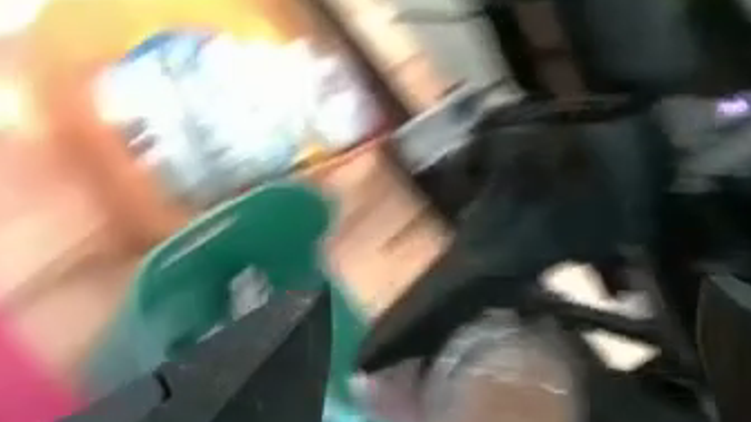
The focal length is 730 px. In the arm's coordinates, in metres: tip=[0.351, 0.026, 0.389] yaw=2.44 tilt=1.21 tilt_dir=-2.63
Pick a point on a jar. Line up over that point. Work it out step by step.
Jar: pixel (492, 409)
Going straight down, the gripper lands: below the image
Gap right in the image ≈ 0.038 m
Gap up in the image ≈ 0.010 m
Image right, in the arm's axes = (cos(yaw), sin(yaw)) = (cos(2.44), sin(2.44)) = (-0.764, 0.645)
Image up, in the arm's axes = (-sin(yaw), cos(yaw)) = (-0.645, -0.764)
Move = gap right · image right + gap up · image up = 0.038 · (-0.764, 0.645) + 0.010 · (-0.645, -0.764) = (-0.035, 0.017) m
Goal = tip + move = (0.351, 0.026) + (-0.035, 0.017) = (0.316, 0.043) m
Distance to move = √((-0.035)² + 0.017²) = 0.039 m
Lined up to begin with (within 0.02 m)? 0.039 ≥ 0.02, so no
